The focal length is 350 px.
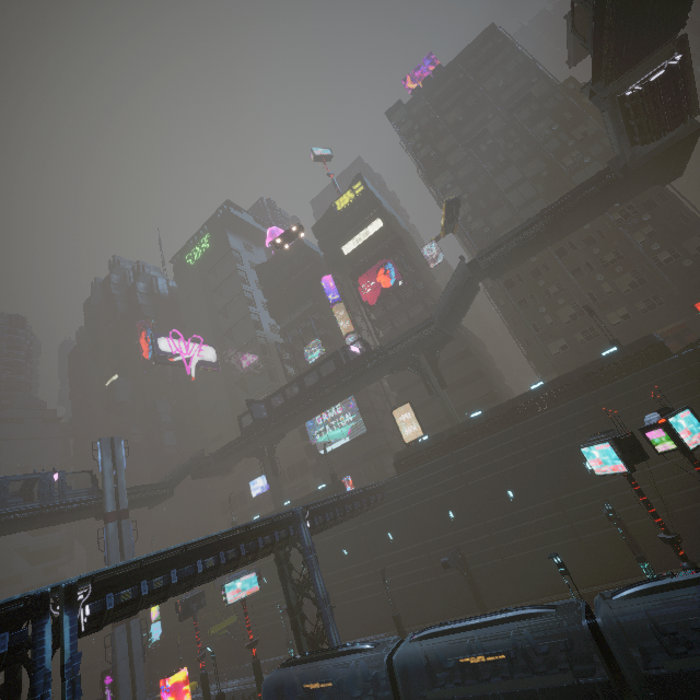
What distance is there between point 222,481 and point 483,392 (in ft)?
176

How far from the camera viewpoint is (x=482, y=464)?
1194 inches

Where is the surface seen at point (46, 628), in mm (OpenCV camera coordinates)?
(-10664, 9780, 12297)

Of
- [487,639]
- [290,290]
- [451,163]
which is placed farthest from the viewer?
[290,290]

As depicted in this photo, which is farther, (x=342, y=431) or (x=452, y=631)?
(x=342, y=431)

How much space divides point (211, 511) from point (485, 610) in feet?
202

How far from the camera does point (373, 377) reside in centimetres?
4159

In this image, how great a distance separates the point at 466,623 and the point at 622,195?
36.2 m

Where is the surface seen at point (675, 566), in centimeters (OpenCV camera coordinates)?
(2143, 1422, 2305)

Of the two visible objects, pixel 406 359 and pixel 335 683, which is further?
pixel 406 359

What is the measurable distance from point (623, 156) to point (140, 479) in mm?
97894

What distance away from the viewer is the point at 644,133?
25.4 meters

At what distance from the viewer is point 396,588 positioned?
3238 centimetres

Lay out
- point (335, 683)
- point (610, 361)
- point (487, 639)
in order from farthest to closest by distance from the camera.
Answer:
1. point (610, 361)
2. point (487, 639)
3. point (335, 683)

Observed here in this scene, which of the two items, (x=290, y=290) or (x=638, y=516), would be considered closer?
(x=638, y=516)

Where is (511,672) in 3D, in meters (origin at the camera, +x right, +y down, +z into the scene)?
(5.82, 11.63, 12.63)

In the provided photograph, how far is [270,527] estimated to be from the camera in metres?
21.5

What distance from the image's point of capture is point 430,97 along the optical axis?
52.8 m

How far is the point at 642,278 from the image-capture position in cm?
3553

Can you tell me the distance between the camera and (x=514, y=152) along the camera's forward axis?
44688 millimetres

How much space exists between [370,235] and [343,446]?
3205 centimetres

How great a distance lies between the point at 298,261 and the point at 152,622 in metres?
57.5

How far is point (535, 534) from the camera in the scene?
27453 millimetres
